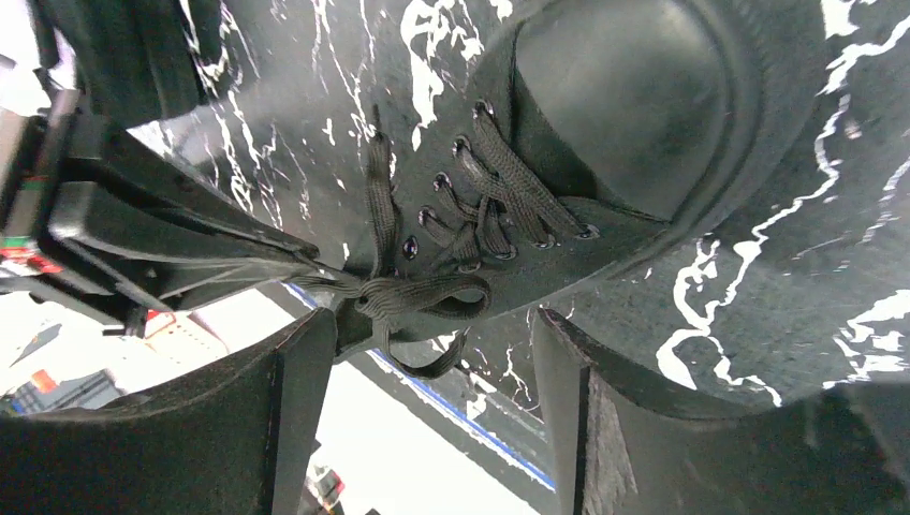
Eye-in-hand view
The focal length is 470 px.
> How close are the fingertips to the shoe located at 620,126, distance-wise? Reply in plain English.
Right now, the shoe located at 620,126 is 79 millimeters from the gripper tips.
